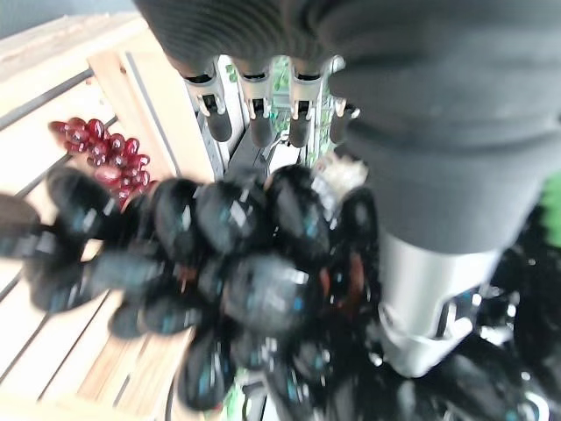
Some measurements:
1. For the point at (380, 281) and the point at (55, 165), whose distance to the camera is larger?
the point at (55, 165)
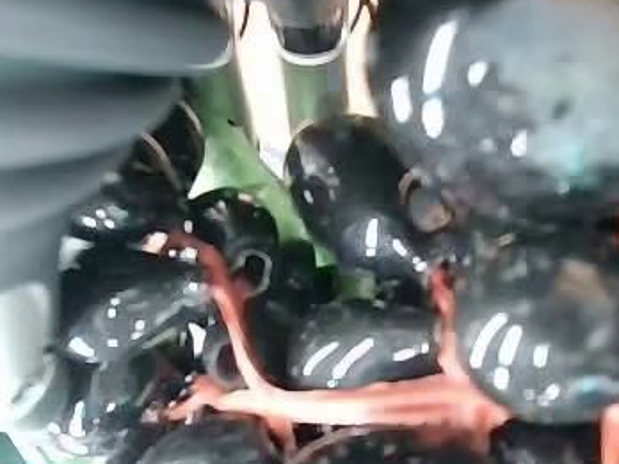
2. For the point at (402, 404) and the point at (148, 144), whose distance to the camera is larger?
the point at (148, 144)
